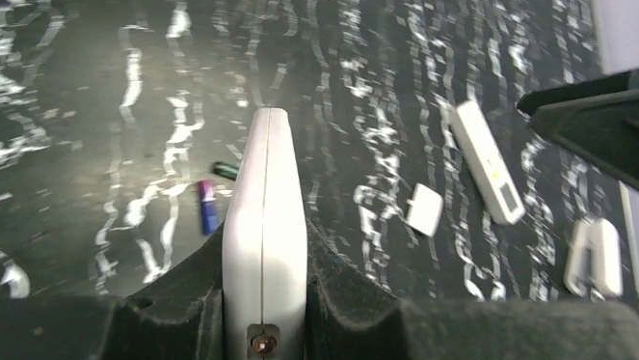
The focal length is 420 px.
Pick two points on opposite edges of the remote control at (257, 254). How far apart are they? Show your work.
True size ≈ 1.7 cm
Opposite edges: (222, 254), (307, 254)
Apparent size = 307 − 222 = 85 px
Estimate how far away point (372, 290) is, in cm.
8.3
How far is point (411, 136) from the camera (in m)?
0.459
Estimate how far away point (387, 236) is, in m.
0.421
